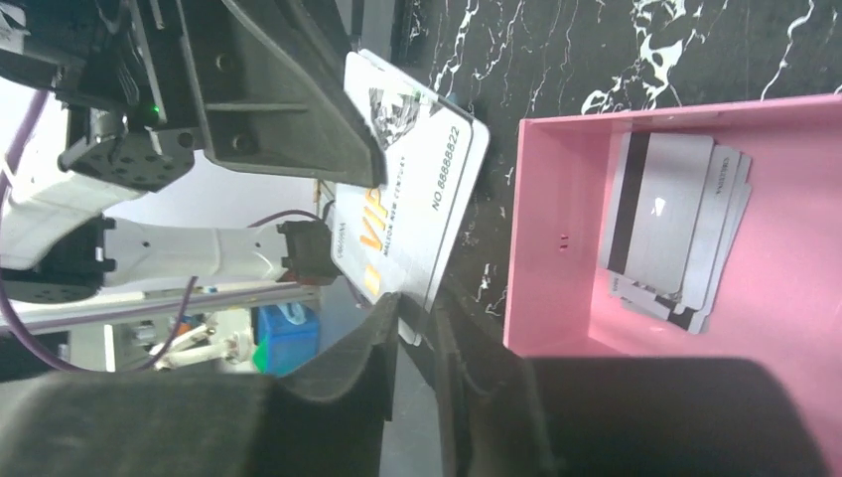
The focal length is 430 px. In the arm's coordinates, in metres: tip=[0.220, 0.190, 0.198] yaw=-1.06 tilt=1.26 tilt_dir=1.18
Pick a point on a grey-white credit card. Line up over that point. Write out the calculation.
Grey-white credit card: at (664, 159)
Where the gripper would land: (689, 269)
Offset right in the picture ≈ -0.012 m
Offset up in the picture ≈ 0.061 m
Picture right, in the arm's axes = (cos(yaw), sin(yaw)) = (cos(-1.06), sin(-1.06)) = (0.489, -0.872)
Picture up, in the arm's axes = (-sin(yaw), cos(yaw)) = (0.872, 0.489)
Move = offset right · picture right + offset up · picture up = -0.012 · (0.489, -0.872) + 0.061 · (0.872, 0.489) = (0.047, 0.040) m
Goal = tip + move = (0.220, 0.190) + (0.047, 0.040) = (0.267, 0.230) m
Distance to move = √(0.047² + 0.040²) = 0.062 m
Already lined up (within 0.02 m)? 0.062 ≥ 0.02, so no
